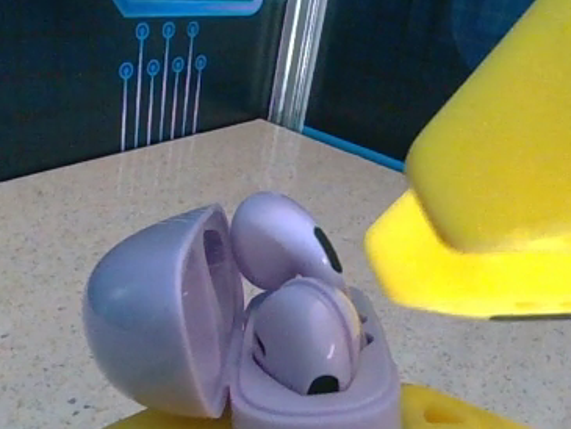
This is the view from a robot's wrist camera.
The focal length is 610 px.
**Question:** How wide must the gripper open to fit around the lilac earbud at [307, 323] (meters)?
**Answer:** approx. 0.013 meters

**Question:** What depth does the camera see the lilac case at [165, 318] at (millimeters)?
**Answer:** approx. 63 millimeters

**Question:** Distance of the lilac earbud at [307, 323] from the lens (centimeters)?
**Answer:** approx. 6.9 centimeters

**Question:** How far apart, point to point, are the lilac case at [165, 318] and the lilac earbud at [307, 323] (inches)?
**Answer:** approx. 0.6 inches

